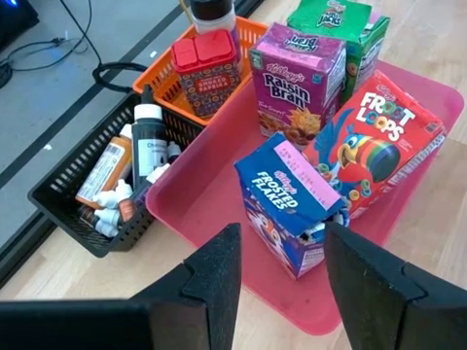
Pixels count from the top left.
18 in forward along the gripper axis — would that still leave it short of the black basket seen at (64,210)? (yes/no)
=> No.
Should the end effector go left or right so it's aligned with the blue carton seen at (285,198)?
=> Right.
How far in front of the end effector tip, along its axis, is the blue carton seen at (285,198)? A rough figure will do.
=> 9 cm.
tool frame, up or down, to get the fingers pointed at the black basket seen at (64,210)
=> Down.
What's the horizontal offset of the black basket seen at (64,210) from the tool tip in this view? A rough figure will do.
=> 20 cm to the left.
